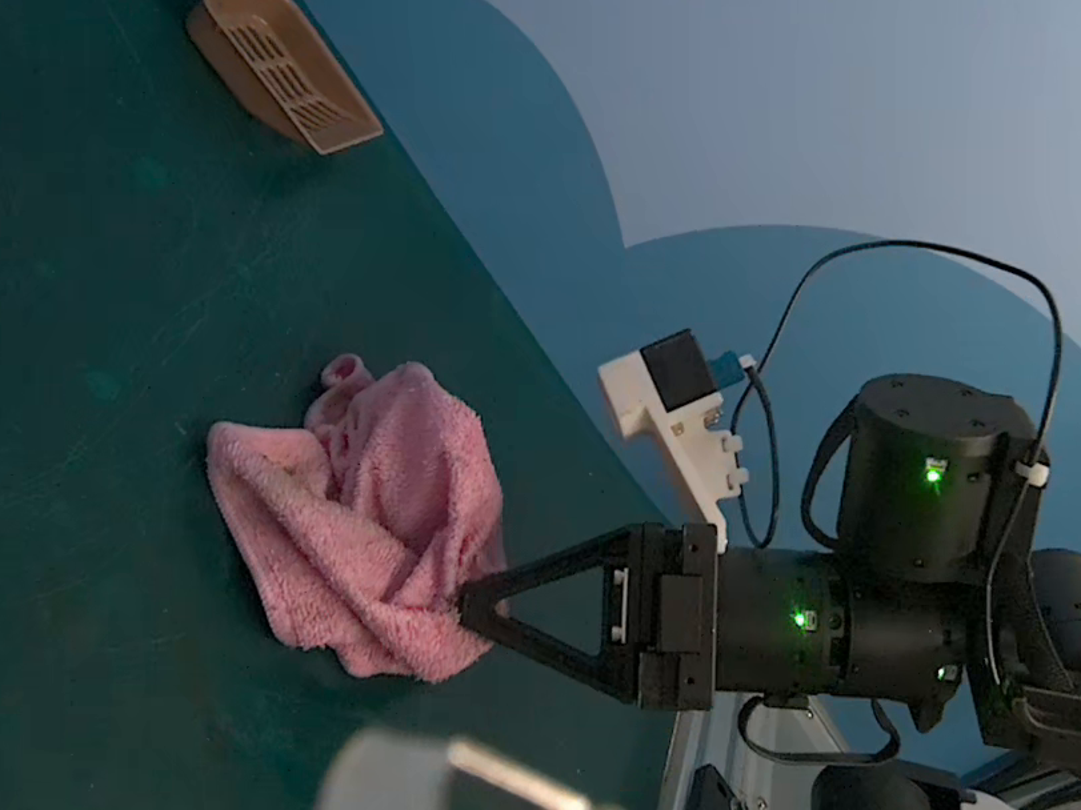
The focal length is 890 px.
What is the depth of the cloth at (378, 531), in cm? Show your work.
Physical size ≈ 13.6 cm
Opposite edges: (320, 395), (442, 678)
Size in the image = √((442 − 320)² + (678 − 395)²) = 308 px
Distance from the camera = focal length × physical size / size in the image = 890 × 13.6 / 308 = 39.3 cm
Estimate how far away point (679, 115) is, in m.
0.616
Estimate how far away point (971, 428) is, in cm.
33.4
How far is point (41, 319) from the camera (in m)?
0.320
